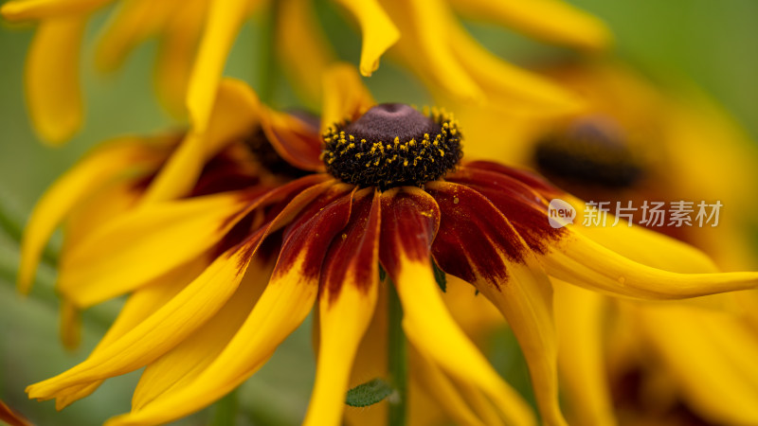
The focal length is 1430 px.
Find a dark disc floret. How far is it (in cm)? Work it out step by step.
Location: (393, 147)
Edges: (322, 154), (460, 139)
Size in the image = √((460 − 322)² + (154 − 139)²) = 139 px
Real size ≈ 1.9 cm
Distance from the camera = focal length × real size / size in the image = 1430 × 1.9 / 139 = 19.5 cm
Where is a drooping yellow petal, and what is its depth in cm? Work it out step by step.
Location: (157, 327)
Edges: (38, 399), (258, 241)
Size in the image = √((258 − 38)² + (399 − 241)²) = 271 px
Real size ≈ 3.3 cm
Distance from the camera = focal length × real size / size in the image = 1430 × 3.3 / 271 = 17.4 cm
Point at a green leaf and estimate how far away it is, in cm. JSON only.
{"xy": [369, 393], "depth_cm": 17.9}
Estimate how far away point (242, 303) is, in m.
0.190
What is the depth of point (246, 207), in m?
0.198
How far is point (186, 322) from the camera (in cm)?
17.8
